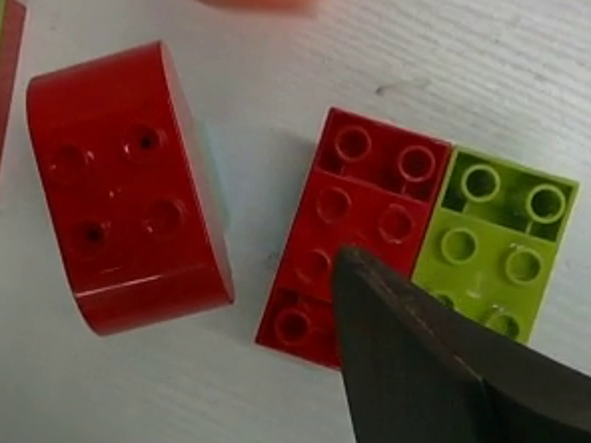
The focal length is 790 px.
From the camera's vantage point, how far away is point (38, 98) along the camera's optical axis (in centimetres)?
16.5

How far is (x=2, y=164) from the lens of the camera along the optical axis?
23.7 cm

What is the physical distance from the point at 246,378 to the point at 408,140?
0.296 feet

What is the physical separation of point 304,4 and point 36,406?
14.9 centimetres

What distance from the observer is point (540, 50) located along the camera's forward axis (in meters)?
0.240

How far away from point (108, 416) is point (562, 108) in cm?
16.4

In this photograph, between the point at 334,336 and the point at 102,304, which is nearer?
the point at 102,304

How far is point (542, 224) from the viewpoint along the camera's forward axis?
206mm

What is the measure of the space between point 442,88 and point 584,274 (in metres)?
0.068

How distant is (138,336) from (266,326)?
0.056m

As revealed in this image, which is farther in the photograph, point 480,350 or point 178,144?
point 178,144

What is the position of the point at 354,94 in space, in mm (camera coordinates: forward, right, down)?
(239, 17, -38)

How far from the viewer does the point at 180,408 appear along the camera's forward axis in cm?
24.4

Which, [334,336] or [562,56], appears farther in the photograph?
[562,56]

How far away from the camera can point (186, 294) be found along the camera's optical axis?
0.562 ft

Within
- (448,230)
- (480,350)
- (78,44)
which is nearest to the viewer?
(480,350)

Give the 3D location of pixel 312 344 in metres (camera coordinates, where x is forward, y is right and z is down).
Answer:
(0.204, 0.004, 0.031)

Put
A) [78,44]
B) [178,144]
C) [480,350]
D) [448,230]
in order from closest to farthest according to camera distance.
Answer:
[480,350]
[178,144]
[448,230]
[78,44]

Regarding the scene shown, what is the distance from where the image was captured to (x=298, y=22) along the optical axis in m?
0.237

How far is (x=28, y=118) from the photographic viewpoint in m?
0.163

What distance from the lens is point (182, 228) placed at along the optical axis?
6.49 inches

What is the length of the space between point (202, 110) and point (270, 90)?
0.021 meters

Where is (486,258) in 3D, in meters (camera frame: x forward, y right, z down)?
(0.203, 0.046, 0.009)
